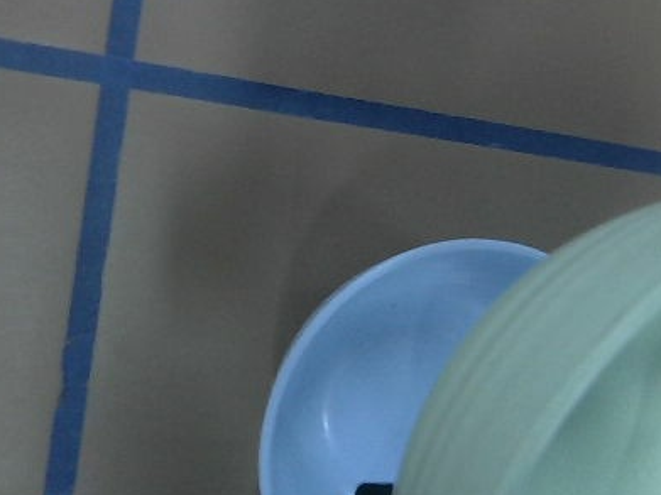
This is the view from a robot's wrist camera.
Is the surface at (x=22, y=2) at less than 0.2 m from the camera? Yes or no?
no
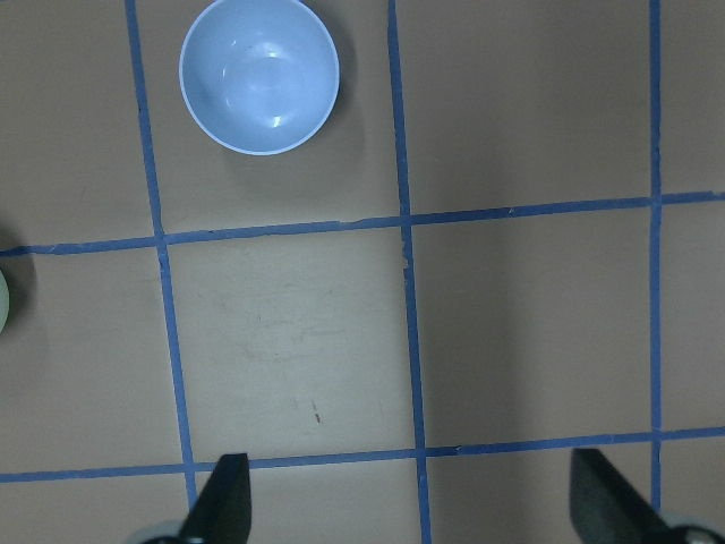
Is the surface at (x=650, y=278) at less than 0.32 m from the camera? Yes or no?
no
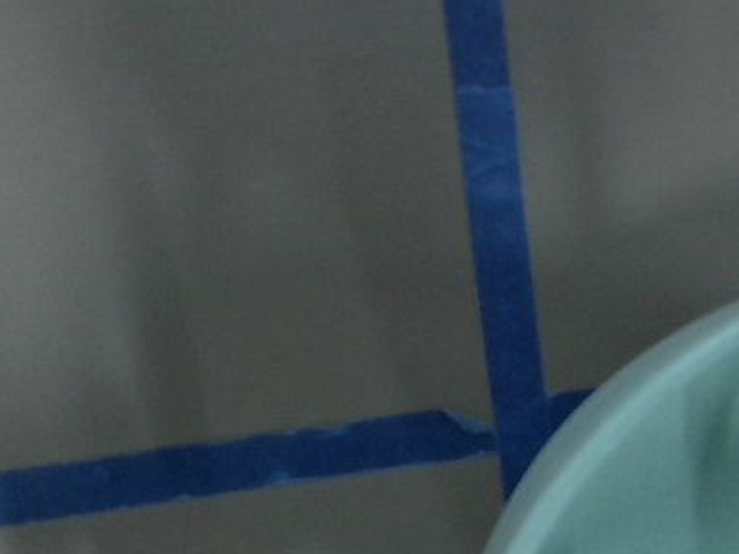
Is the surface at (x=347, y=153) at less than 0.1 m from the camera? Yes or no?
no
